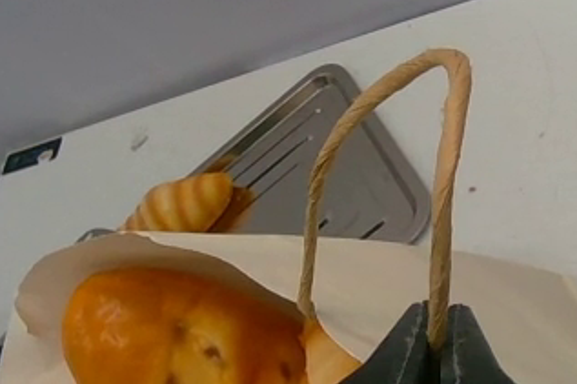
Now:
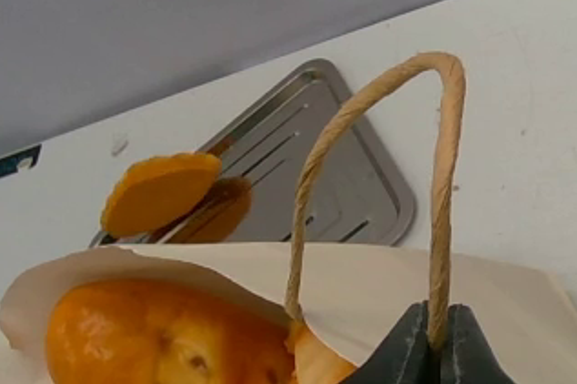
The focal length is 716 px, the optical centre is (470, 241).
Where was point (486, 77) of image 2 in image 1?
[506, 79]
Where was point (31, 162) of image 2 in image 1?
[52, 155]
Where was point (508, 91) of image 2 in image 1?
[527, 94]
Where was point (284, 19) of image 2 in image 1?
[306, 17]
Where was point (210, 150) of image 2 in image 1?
[229, 150]
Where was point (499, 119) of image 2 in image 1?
[518, 121]
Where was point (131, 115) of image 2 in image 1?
[152, 110]
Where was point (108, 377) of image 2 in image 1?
[123, 365]
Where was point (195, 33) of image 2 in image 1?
[217, 30]
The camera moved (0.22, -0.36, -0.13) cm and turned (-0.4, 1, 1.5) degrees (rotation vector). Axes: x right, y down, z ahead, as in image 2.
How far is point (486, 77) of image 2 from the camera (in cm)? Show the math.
Same point in image 1: (506, 79)
Lens distortion: small
Corrected for the turn = (506, 79) rotated by (0.4, -1, -1.5) degrees = (489, 73)
Disparity in y = 73 - 77 = -4 px, too small to triangulate
Estimated depth ≈ 64.6 cm
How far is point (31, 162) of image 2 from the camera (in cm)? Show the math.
Same point in image 1: (52, 155)
Lens distortion: small
Corrected for the turn = (52, 155) rotated by (0.4, -1, -1.5) degrees = (33, 160)
Disparity in x = 33 - 31 = 2 px, too small to triangulate
Estimated depth ≈ 91.2 cm
